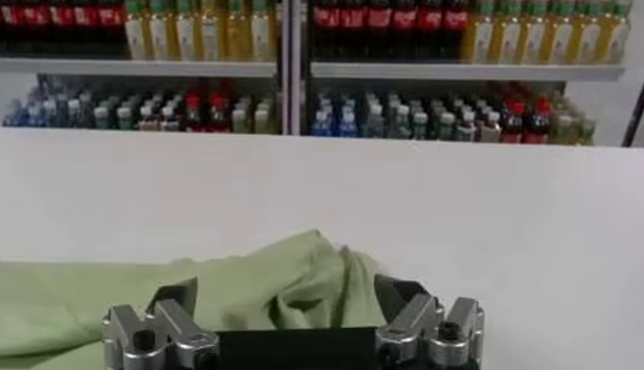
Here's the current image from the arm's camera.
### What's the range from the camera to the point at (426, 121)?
5 ft

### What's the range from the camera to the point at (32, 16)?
4 ft

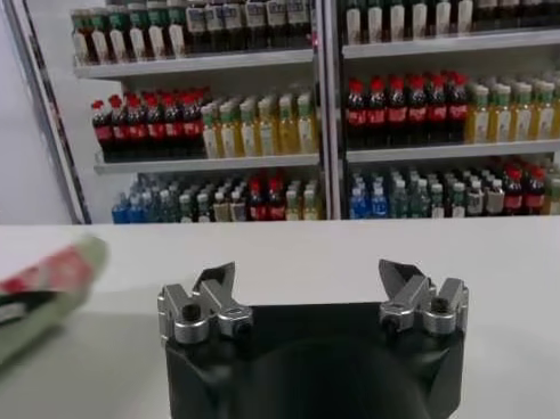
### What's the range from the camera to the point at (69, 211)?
8 ft

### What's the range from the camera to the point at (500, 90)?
4 ft

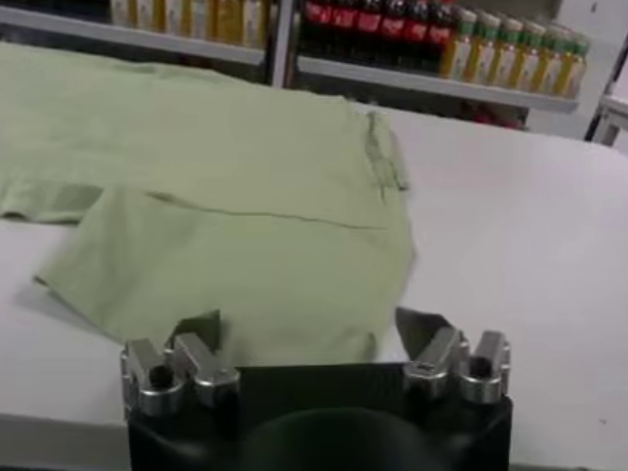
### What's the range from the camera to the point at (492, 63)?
5 ft

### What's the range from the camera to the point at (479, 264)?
1 ft

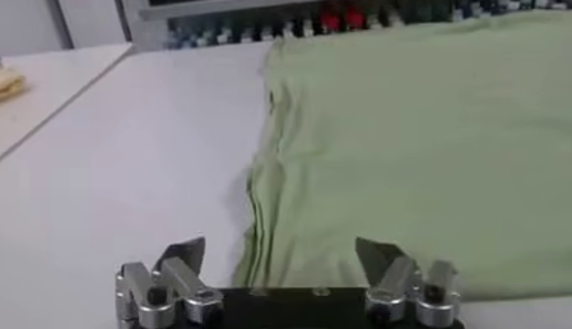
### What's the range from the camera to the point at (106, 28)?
7 ft

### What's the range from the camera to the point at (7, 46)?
7 ft

